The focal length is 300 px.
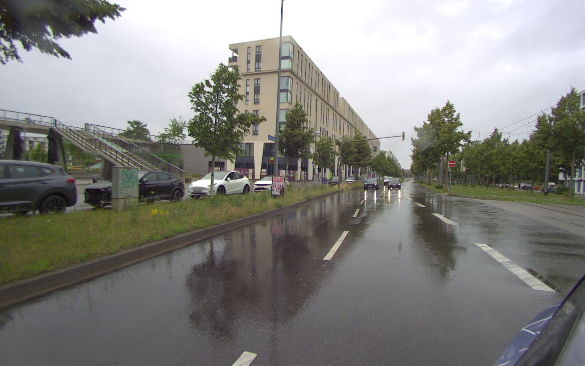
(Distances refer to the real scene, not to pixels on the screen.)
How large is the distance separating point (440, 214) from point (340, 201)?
906 inches

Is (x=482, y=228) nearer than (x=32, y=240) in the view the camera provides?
No

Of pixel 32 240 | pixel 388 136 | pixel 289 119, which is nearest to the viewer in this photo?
pixel 32 240

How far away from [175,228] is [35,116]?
45545 mm

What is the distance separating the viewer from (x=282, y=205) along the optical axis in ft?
41.0

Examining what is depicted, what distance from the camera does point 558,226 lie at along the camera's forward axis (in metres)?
9.32

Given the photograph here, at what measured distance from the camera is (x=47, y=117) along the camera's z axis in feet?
133

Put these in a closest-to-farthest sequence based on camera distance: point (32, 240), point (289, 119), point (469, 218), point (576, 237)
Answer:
1. point (32, 240)
2. point (576, 237)
3. point (469, 218)
4. point (289, 119)

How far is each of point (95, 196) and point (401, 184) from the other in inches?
1568

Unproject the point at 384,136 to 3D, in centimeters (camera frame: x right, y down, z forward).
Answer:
(1052, -450, 3307)

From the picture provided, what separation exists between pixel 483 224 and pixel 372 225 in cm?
364

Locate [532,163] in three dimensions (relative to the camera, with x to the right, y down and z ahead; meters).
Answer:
(30.54, -1.95, 37.89)

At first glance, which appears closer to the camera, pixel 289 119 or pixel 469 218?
pixel 469 218

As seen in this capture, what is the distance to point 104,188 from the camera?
36.4 ft

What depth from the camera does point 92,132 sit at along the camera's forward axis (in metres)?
46.1

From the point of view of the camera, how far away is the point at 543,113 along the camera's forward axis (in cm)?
3145

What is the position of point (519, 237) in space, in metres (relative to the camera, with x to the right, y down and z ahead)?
(5.72, 1.38, 7.49)

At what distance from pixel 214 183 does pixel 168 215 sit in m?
9.08

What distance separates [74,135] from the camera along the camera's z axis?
39.4m

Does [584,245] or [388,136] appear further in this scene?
[388,136]

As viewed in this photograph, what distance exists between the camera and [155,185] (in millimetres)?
12804

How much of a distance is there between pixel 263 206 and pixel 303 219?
6.45 ft

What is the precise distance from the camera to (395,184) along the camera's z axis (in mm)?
43358
